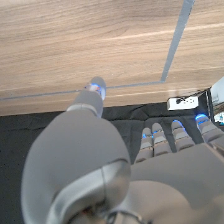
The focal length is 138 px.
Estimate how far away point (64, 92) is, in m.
0.575
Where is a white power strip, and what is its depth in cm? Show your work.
Pixel: (185, 101)
Edge pixels: (167, 104), (198, 102)
Size in pixels = sqrt((198 - 167)^2 + (104 - 102)^2) = 31 px
Real size ≈ 15.1 cm
Depth = focal length * real size / size in pixels = 138 * 15.1 / 31 = 67.2 cm
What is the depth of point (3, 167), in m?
1.022
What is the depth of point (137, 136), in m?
0.854
